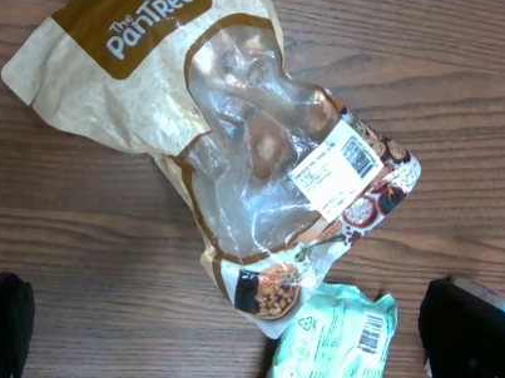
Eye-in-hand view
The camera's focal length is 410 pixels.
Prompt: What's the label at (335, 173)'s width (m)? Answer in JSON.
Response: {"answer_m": 0.046}

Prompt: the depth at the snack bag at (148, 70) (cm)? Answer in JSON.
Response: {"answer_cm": 19.9}

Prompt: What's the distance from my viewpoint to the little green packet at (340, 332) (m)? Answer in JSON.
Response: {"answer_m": 0.258}

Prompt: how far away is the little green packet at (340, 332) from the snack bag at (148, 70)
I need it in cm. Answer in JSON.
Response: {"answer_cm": 19.9}

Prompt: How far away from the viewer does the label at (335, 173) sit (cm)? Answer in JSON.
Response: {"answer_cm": 23.3}

